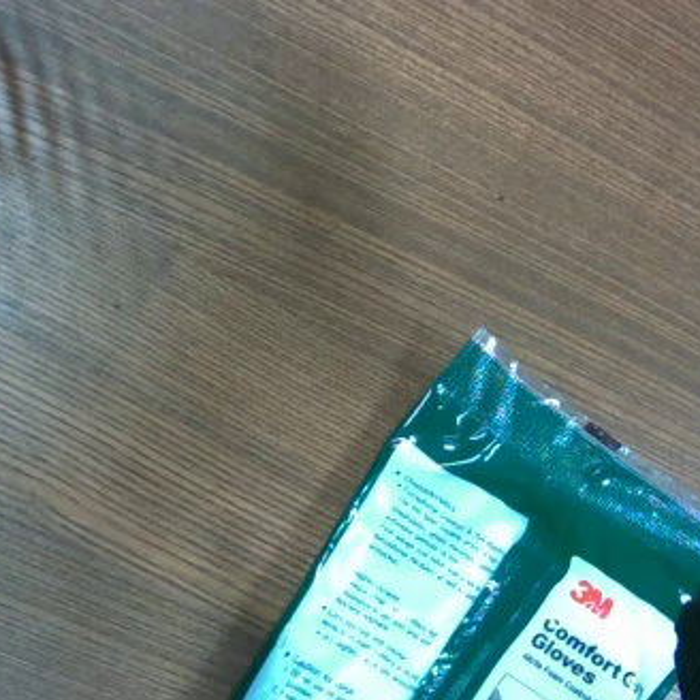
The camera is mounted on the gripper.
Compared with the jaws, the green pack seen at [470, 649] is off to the right.
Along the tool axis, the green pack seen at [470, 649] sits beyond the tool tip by 10.0 cm.
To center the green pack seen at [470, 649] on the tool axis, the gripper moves 5.2 cm right and 11.1 cm down.
